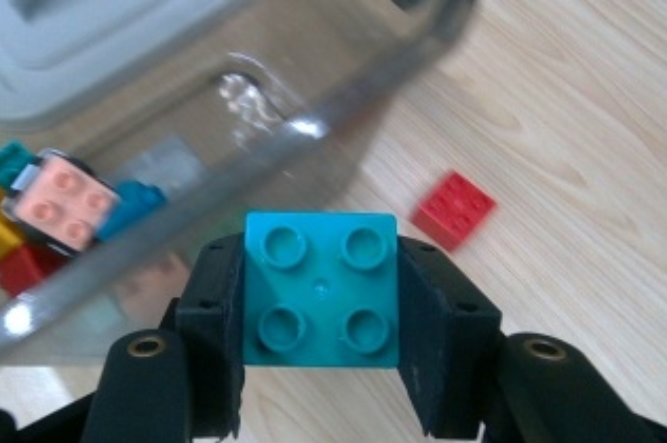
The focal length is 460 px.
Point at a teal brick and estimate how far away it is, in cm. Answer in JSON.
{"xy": [321, 287], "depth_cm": 9.7}
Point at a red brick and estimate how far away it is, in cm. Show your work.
Pixel: (452, 207)
Edge pixels: (429, 192), (476, 231)
Size in the image = √((476 - 429)² + (231 - 192)²) = 61 px
Real size ≈ 3.2 cm
Depth = focal length · real size / size in the image = 460 · 3.2 / 61 = 24.1 cm
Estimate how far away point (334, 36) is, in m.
0.31
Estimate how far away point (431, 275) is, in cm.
8.3
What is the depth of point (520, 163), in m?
0.27
